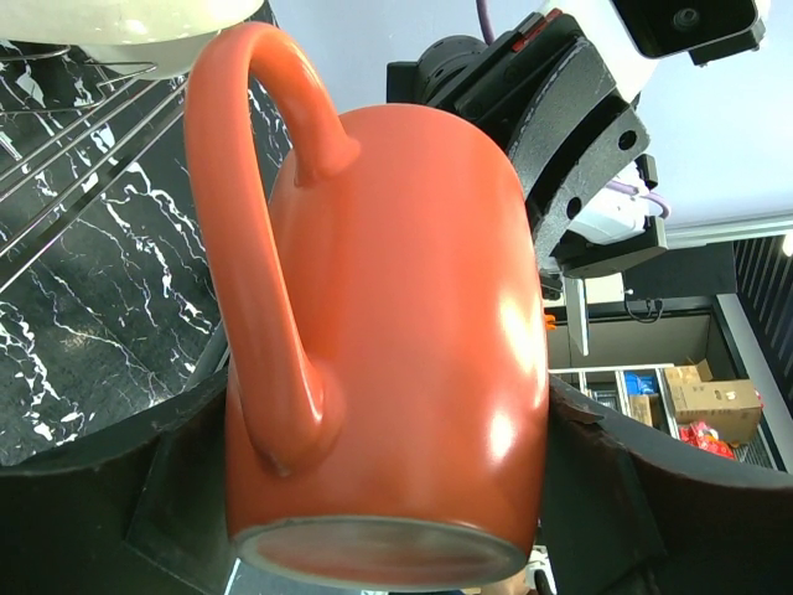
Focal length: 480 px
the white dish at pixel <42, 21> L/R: left
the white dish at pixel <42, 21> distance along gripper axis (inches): 4.4
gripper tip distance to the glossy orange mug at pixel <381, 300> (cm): 6.2
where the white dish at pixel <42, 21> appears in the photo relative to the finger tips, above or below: above
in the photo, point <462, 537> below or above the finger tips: below
